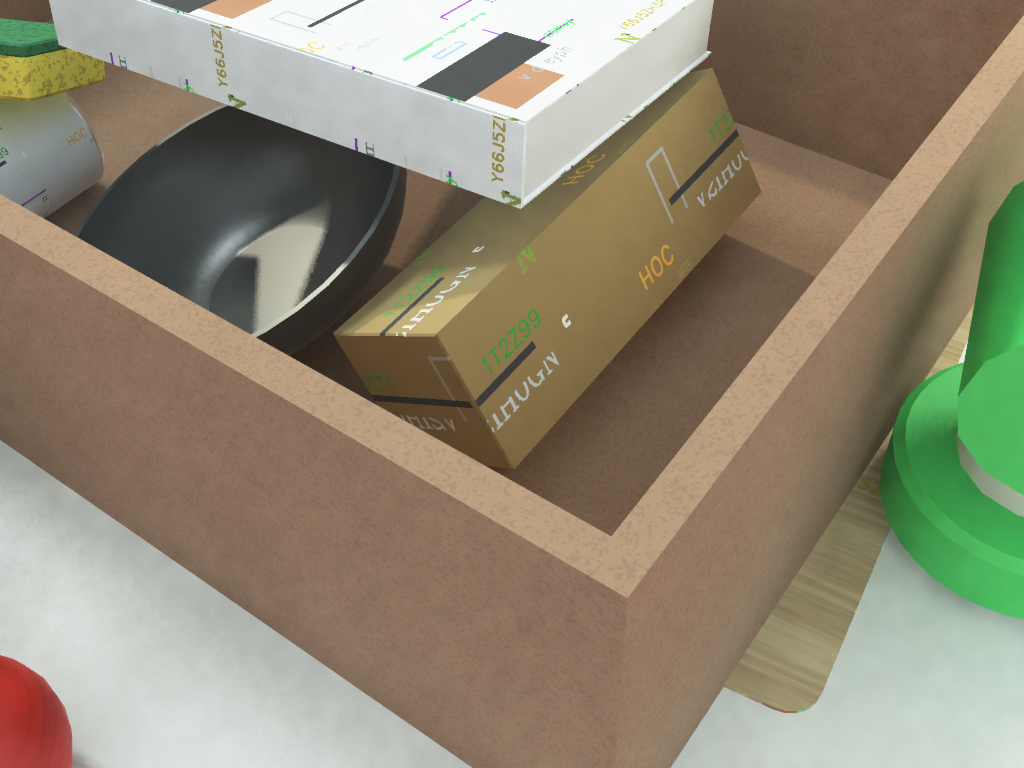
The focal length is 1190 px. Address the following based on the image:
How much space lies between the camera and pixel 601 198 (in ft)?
1.648

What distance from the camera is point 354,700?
0.449m

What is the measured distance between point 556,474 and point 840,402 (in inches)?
5.95

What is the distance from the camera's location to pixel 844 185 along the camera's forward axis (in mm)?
633

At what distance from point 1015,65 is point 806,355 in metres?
0.165

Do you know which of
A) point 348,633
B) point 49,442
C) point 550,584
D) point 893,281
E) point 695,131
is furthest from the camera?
point 695,131

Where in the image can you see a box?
(552, 280)

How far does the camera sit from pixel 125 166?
2.185ft

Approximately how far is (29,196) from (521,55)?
281 mm

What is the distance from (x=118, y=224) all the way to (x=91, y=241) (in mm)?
18

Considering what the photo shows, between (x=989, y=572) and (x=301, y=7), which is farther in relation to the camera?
(x=301, y=7)

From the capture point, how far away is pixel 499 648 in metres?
0.344

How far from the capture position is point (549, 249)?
482 mm

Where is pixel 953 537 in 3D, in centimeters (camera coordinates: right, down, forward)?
(16.6, 5.8, 44.8)

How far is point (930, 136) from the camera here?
0.390m

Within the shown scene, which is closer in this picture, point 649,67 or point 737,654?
point 737,654

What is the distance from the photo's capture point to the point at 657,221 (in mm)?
528

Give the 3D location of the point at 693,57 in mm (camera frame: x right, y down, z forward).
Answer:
(83, -150, 547)
